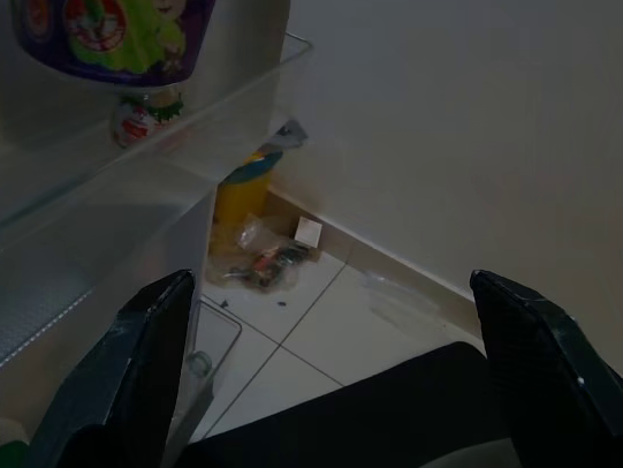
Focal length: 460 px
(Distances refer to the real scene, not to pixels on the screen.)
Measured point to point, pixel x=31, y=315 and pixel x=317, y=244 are 1.017 m apart.
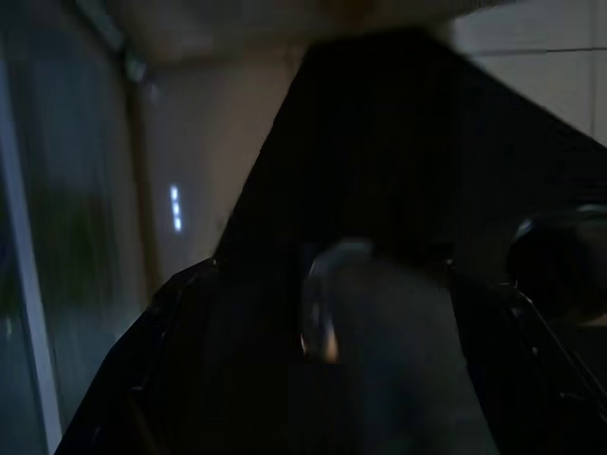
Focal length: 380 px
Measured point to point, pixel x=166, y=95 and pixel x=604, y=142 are 0.793 m apart.
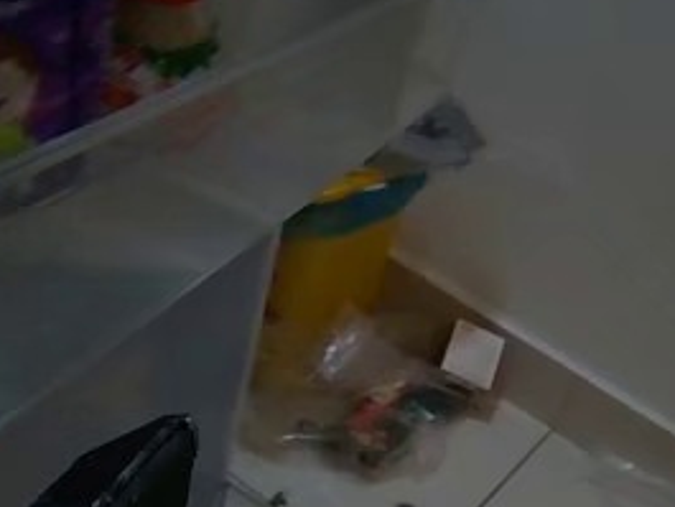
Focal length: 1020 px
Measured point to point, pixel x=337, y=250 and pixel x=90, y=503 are 0.963 m apart.
